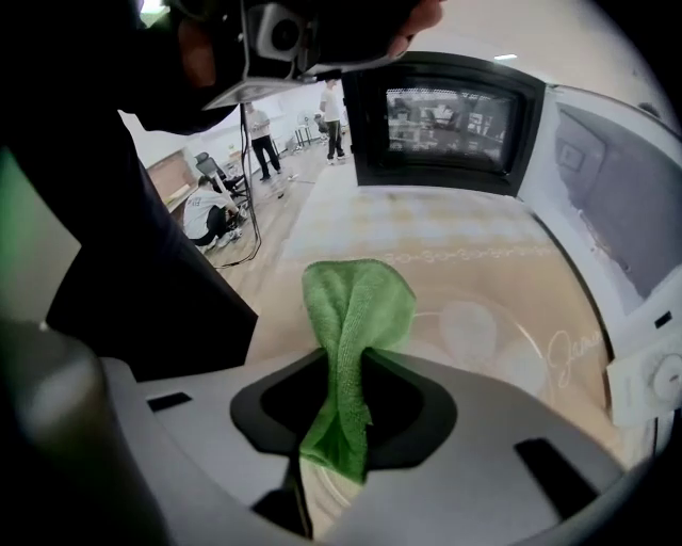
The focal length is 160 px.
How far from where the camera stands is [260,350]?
154 millimetres

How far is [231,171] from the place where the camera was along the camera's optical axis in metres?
2.482

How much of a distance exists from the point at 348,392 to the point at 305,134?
595.2 centimetres

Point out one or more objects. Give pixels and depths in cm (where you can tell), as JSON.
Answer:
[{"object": "dark door", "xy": [448, 118]}, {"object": "folded cloth", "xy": [358, 304], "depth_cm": 11.0}, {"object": "plate", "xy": [502, 331]}]

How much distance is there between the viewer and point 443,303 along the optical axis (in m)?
0.149

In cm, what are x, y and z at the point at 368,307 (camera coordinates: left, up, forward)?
(-1.6, -2.5, 10.9)

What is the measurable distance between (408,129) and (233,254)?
1.954 meters

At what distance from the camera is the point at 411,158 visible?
24.8 cm

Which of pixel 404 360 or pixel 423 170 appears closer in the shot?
pixel 404 360

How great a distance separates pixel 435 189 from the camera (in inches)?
11.45

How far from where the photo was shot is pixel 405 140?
0.230 metres

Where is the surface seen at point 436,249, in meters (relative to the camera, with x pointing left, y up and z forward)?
(-0.122, 0.030, 0.197)

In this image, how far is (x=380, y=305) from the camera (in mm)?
112

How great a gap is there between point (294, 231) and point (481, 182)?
36.7 cm

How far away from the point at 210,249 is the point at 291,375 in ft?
8.355

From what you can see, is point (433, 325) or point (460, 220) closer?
point (433, 325)

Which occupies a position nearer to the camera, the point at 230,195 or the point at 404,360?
the point at 404,360

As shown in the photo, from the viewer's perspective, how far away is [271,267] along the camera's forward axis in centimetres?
136.0
